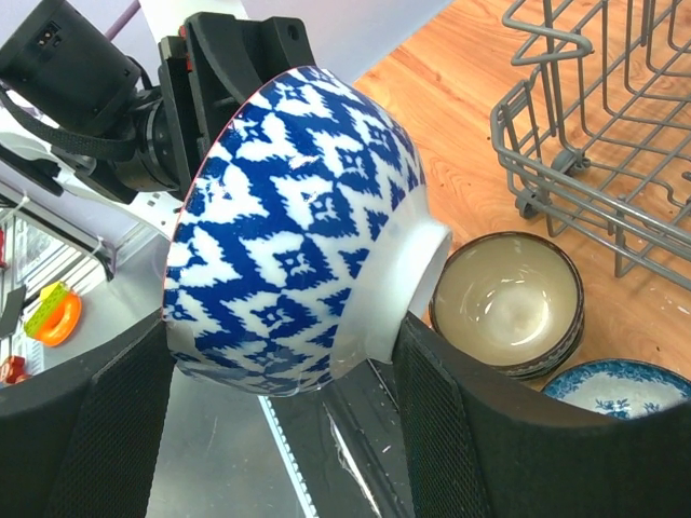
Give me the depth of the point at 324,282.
approximately 0.117 meters

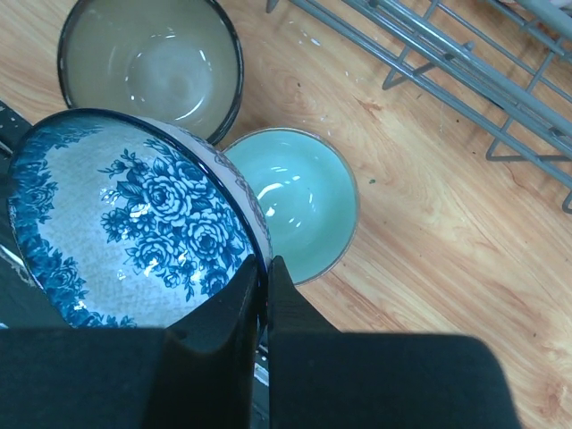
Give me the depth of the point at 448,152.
approximately 0.357 meters

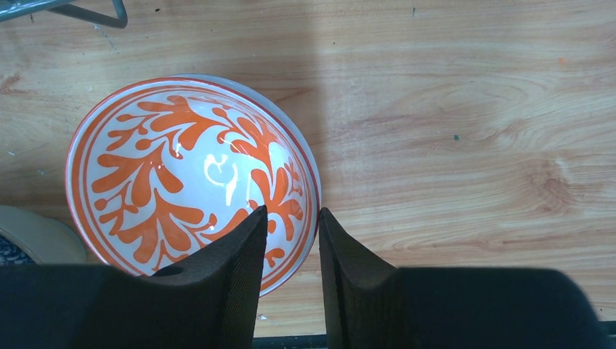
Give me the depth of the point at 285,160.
approximately 0.162 meters

